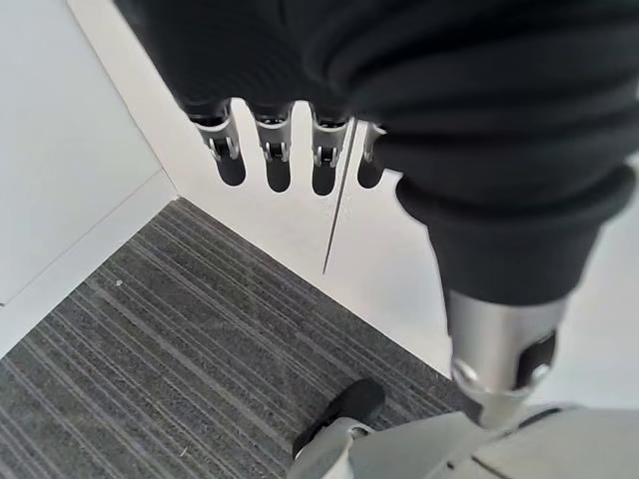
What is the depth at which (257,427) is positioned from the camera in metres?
0.568

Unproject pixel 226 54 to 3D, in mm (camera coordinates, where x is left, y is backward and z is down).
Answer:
(21, -64, -42)

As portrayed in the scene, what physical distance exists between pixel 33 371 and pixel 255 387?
0.429m

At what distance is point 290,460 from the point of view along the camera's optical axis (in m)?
0.549

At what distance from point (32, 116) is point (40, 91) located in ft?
0.121

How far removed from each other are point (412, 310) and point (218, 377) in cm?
39.6

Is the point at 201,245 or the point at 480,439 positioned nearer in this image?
the point at 480,439

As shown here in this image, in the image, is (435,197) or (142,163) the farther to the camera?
(142,163)

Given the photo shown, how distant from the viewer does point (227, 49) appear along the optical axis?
0.206 ft

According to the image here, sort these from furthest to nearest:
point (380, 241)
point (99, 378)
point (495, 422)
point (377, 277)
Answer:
point (99, 378), point (377, 277), point (380, 241), point (495, 422)

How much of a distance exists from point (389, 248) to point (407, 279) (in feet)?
0.194

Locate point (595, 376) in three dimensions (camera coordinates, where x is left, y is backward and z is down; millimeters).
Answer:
(-265, -308, 119)

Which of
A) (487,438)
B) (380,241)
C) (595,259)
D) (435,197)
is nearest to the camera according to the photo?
(435,197)

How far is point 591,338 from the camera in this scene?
26.8 centimetres

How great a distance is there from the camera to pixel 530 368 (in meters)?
0.082

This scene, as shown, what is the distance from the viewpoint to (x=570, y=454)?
0.136 metres

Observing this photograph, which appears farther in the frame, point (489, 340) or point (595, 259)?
point (595, 259)

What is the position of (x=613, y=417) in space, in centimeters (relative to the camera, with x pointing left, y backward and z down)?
(-13.1, -14.1, 7.4)

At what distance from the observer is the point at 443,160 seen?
54 millimetres

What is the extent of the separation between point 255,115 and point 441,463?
0.180 metres

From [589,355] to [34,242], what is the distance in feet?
2.609

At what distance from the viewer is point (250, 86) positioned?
7.3 centimetres

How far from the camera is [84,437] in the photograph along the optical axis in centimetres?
55.2
